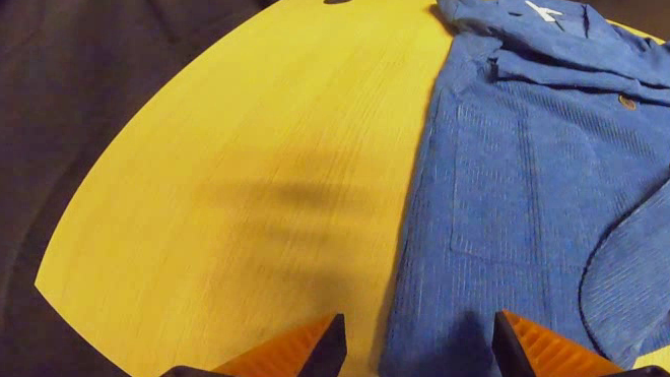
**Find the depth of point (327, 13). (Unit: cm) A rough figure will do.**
Roughly 48 cm

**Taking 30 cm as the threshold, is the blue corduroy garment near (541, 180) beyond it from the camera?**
No

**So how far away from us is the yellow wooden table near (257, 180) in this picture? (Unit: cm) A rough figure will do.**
Roughly 26 cm

